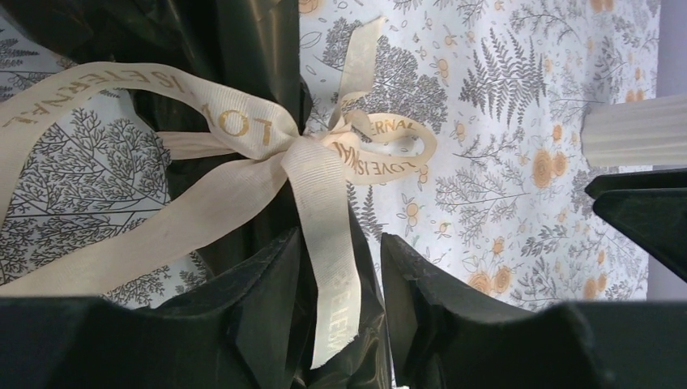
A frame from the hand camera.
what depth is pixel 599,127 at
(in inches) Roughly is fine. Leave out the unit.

17

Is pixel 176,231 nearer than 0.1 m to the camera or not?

no

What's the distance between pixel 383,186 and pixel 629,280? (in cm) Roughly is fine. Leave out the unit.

55

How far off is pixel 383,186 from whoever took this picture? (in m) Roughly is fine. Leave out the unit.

0.28

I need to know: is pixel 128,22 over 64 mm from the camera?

yes

